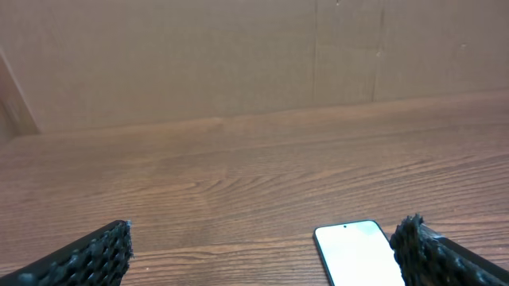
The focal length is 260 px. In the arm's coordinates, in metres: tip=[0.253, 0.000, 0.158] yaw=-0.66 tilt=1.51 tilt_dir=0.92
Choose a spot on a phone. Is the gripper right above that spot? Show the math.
Phone: pixel (355, 251)
Spot straight below the gripper: below the image
Offset right in the image ≈ 0.096 m
Offset up in the image ≈ 0.114 m
Image right, in the arm's axes = (cos(yaw), sin(yaw)) = (cos(-0.66), sin(-0.66)) = (0.790, -0.613)
Image up, in the arm's axes = (-sin(yaw), cos(yaw)) = (0.613, 0.790)
Move = offset right · image right + offset up · image up = 0.096 · (0.790, -0.613) + 0.114 · (0.613, 0.790) = (0.146, 0.031) m
Target = tip + move = (0.253, 0.000) + (0.146, 0.031) = (0.399, 0.031) m
Length of the move = √(0.146² + 0.031²) = 0.149 m
Lined up (within 0.02 m)? 0.149 ≥ 0.02, so no
